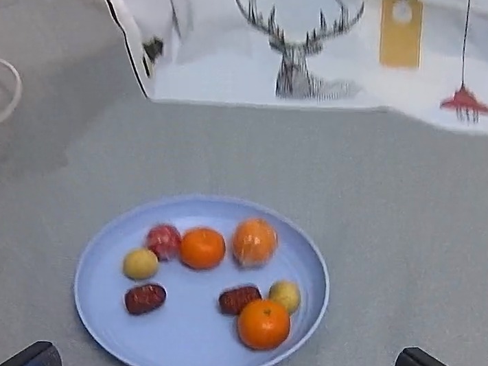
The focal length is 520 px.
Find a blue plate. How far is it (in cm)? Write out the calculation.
Position in the image: (182, 342)
Endpoints: (74, 289), (329, 289)
Apparent size = 329 - 74 = 255 px
Actual size ≈ 19.6 cm
Distance from the camera = focal length · actual size / apparent size = 520 · 19.6 / 255 = 40.0 cm
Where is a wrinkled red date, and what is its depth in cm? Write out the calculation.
Position in the image: (143, 299)
Endpoints: (125, 305), (165, 292)
Apparent size = √((165 - 125)² + (305 - 292)²) = 42 px
Actual size ≈ 3.3 cm
Distance from the camera = focal length · actual size / apparent size = 520 · 3.3 / 42 = 40.9 cm
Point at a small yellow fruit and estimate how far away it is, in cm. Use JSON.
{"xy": [139, 265], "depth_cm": 40.9}
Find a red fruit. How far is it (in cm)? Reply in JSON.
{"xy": [163, 240], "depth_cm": 42.4}
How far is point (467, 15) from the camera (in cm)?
63.5
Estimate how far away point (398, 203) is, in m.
0.504
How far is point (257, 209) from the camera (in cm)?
45.9
